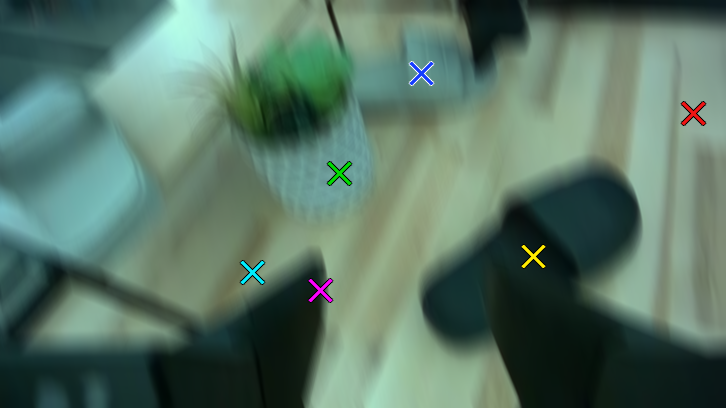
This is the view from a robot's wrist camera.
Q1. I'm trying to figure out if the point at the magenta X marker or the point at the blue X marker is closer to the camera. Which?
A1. the point at the magenta X marker

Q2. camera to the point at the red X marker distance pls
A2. about 41.7 cm

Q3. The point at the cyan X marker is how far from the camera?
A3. about 41.8 cm

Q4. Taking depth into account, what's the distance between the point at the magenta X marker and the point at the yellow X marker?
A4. about 28.4 cm

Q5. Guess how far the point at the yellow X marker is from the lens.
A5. about 32.8 cm

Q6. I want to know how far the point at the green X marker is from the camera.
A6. about 38.5 cm

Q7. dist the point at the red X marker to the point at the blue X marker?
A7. about 31.5 cm

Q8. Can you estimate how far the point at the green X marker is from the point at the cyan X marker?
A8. about 15.3 cm

